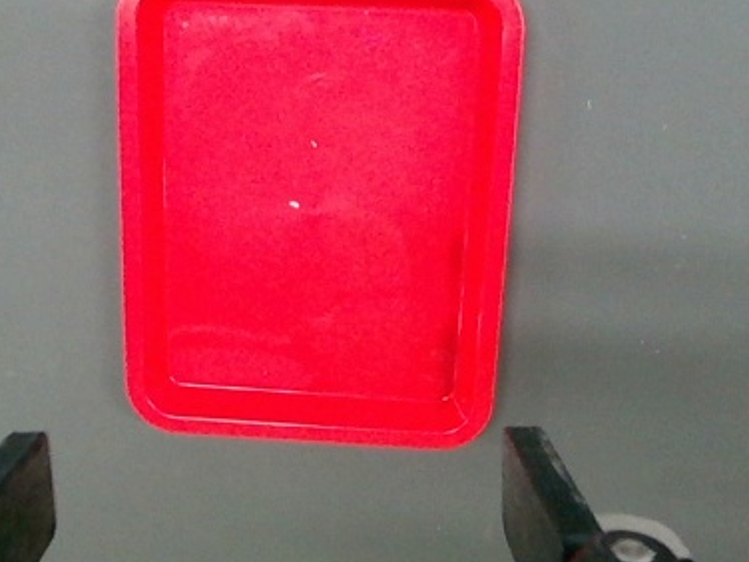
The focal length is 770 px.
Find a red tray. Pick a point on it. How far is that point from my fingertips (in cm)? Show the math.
Where the fingertips would meet: pixel (280, 480), depth ≈ 16.4 cm
Red tray: pixel (313, 200), depth ≈ 55.0 cm
Forward = object depth - fingertip depth = 55.0 - 16.4 = 38.6 cm
Right of the fingertips ≈ 0.0 cm
Down from the fingertips ≈ -5.3 cm
Total distance = √(forward² + right² + down²) = √(38.6² + 0.0² + (-5.3)²) = 39.0 cm
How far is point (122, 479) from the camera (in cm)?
60.8
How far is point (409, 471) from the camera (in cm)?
58.9
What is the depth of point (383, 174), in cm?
54.3
